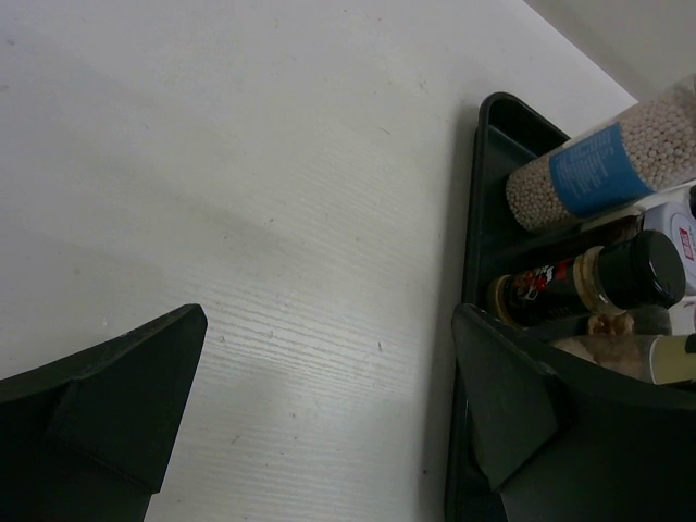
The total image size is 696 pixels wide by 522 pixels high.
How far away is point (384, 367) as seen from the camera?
24.1cm

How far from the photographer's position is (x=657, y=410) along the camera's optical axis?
0.052 metres

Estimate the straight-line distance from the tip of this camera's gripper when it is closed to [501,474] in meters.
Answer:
0.073

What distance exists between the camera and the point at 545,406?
0.080 metres

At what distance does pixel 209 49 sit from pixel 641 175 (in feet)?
0.894

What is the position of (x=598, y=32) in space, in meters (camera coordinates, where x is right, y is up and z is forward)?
(0.312, 0.283, 0.505)

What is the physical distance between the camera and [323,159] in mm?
260

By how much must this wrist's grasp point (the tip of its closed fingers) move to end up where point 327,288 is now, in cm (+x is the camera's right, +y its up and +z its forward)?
(-0.2, 0.5, 8.7)

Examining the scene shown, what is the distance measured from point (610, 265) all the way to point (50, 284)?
0.269 metres

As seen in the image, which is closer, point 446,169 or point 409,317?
point 409,317

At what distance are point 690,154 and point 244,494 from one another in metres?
0.300

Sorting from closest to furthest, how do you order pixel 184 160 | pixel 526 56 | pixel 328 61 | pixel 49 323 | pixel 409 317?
pixel 49 323
pixel 184 160
pixel 409 317
pixel 328 61
pixel 526 56

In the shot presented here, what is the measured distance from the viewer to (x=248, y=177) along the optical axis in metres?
0.231

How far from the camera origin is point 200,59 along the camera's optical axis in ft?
0.774

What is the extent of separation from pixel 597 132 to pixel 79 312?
1.051 ft

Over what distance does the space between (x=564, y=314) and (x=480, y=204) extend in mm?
88

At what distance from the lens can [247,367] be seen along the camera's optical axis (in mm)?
203

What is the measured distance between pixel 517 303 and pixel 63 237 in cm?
25.6

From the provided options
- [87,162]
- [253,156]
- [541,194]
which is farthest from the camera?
[541,194]

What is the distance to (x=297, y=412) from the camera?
209mm

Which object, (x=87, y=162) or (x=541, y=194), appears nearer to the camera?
(x=87, y=162)

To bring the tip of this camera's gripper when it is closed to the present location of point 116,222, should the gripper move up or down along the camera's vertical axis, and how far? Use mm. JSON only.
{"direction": "up", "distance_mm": 37}

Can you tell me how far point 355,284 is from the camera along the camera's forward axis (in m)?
0.247

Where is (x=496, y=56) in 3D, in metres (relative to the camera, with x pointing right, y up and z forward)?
(0.147, 0.199, 0.396)

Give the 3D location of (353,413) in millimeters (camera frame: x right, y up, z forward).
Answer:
(7, -78, 224)

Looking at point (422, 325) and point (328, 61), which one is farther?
point (328, 61)

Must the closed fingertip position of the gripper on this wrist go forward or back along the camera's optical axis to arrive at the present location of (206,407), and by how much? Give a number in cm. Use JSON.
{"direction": "forward", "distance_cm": 4.0}
